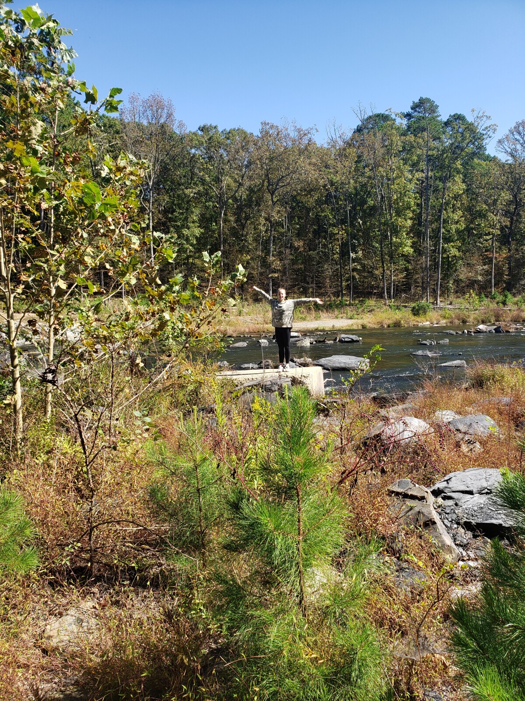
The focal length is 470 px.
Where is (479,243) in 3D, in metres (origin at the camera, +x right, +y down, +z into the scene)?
(21.52, -10.55, 46.16)

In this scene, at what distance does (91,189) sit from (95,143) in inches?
67.5

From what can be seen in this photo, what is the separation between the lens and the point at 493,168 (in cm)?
4325

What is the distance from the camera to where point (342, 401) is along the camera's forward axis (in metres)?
4.65

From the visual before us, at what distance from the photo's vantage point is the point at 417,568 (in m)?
3.18

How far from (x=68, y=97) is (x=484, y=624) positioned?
447 cm

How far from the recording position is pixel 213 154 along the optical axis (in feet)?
138

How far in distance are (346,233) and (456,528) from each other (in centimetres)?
4383

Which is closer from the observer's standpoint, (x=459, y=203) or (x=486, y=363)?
(x=486, y=363)

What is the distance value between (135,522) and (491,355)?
15.2 m

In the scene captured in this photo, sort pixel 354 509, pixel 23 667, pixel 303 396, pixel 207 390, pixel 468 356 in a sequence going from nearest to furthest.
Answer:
pixel 303 396
pixel 23 667
pixel 354 509
pixel 207 390
pixel 468 356

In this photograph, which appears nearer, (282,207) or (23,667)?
(23,667)

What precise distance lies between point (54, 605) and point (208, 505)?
1.30 meters

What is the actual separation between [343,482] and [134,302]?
210 centimetres

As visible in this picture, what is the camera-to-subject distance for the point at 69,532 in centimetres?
324

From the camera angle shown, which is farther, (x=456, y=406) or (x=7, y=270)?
(x=456, y=406)

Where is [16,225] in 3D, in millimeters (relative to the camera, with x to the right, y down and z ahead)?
(-2181, -1105, 4137)

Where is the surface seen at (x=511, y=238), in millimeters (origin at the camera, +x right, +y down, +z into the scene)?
(25051, -11283, 46844)

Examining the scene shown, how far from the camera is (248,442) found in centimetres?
340

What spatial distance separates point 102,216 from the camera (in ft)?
12.7

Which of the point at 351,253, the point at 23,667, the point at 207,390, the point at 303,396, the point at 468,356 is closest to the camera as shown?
the point at 303,396

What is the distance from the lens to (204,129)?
1779 inches

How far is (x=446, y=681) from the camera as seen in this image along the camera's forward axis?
2.21 m
